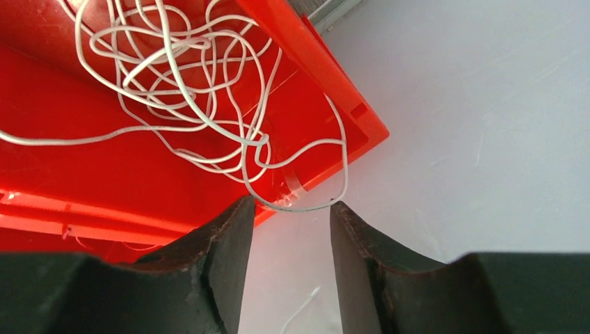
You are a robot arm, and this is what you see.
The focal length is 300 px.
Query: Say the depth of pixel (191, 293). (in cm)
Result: 6.0 cm.
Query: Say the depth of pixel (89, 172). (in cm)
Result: 13.4 cm.
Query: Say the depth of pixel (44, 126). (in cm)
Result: 12.7 cm.
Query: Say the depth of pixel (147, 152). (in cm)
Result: 16.3 cm.
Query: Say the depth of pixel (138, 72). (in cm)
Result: 14.6 cm.
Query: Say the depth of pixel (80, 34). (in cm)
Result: 13.8 cm.
